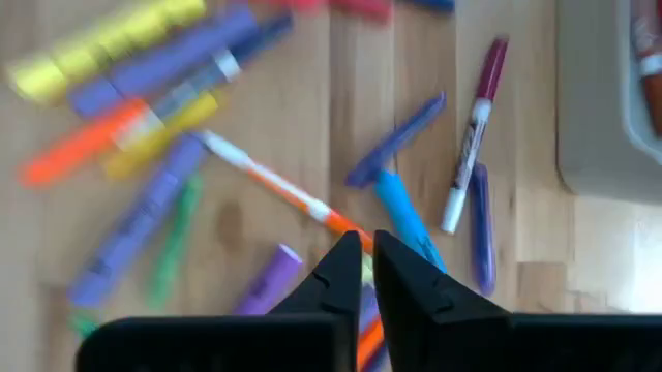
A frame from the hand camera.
Quick one: depth of the point at column 240, row 206?

213 millimetres

Quick one: depth of the point at column 122, row 73?

193 millimetres

Quick one: depth of the point at column 483, row 102?

219 millimetres

Quick one: depth of the point at column 10, row 243?

200 millimetres

Quick one: depth of the point at column 33, row 192?

201 millimetres

Quick one: depth of the point at column 574, row 146?

217 millimetres

